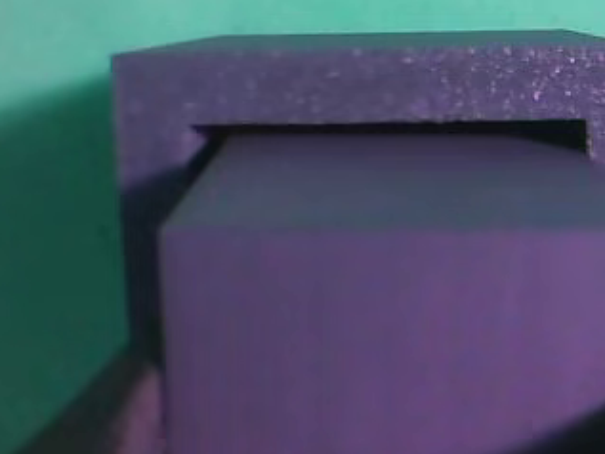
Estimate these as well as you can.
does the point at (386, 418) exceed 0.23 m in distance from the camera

No

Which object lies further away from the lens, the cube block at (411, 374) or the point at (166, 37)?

The point at (166, 37)

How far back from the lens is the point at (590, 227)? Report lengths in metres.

Roughly 0.097 m

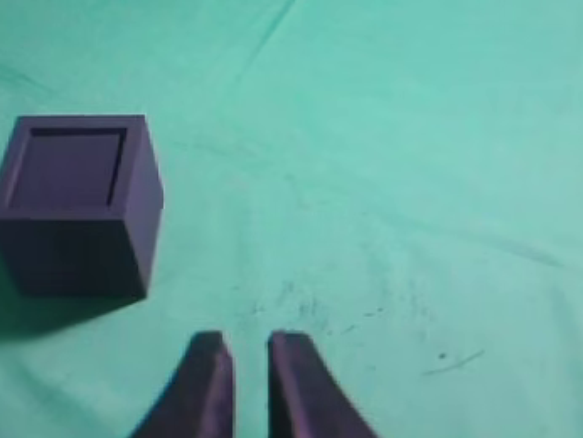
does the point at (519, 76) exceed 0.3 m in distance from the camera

Yes

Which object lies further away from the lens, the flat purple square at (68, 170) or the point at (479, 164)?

The point at (479, 164)

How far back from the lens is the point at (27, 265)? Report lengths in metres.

Roughly 0.477 m

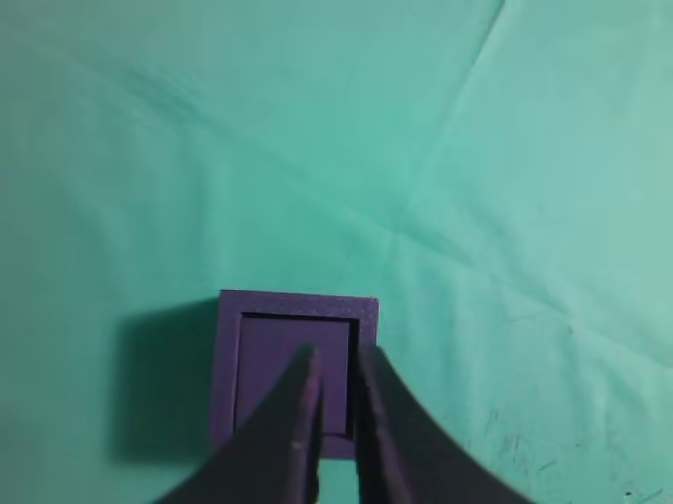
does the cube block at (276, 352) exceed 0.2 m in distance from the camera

Yes

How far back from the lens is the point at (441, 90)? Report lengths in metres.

Roughly 0.355 m

